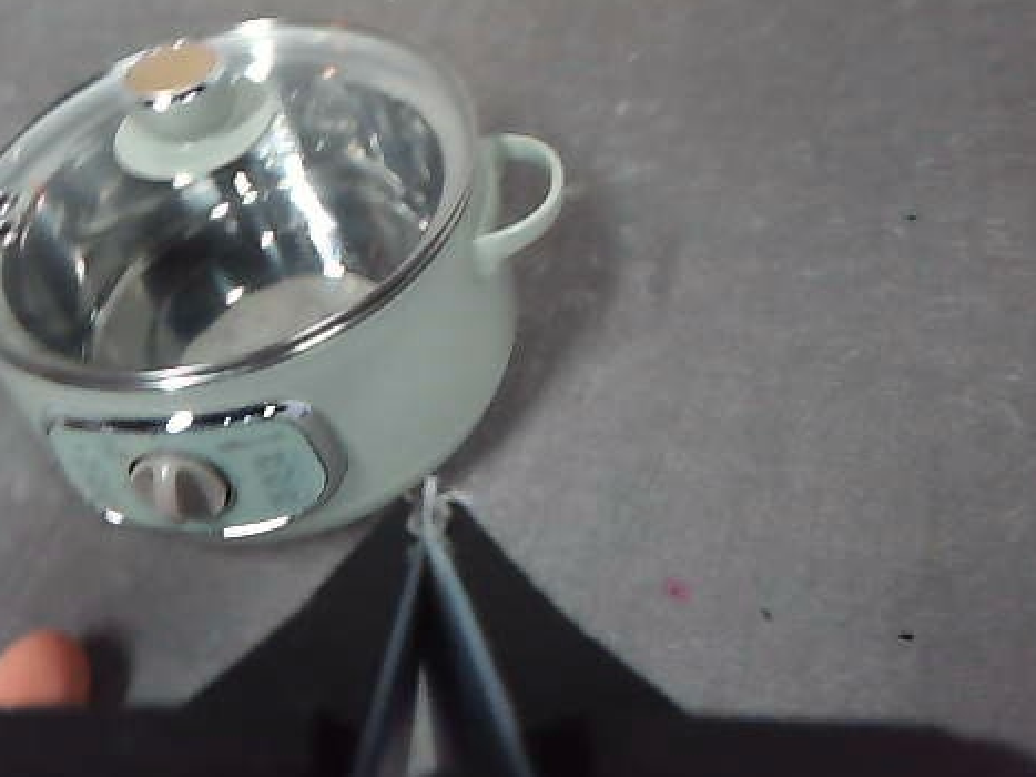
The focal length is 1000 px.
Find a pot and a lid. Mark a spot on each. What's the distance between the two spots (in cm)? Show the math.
Pot: at (229, 267), depth ≈ 56.5 cm
Lid: at (120, 205), depth ≈ 52.5 cm
Gap across the image ≈ 5.7 cm
Depth gap = 56.5 − 52.5 = 4.0 cm
Total distance = √(gap across the image² + depth gap²) = √(5.7² + 4.0²) = 7.0 cm
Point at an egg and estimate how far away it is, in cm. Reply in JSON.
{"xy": [43, 671], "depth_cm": 41.2}
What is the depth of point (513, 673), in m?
0.085
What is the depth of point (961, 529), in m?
0.418
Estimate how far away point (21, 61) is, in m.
0.824
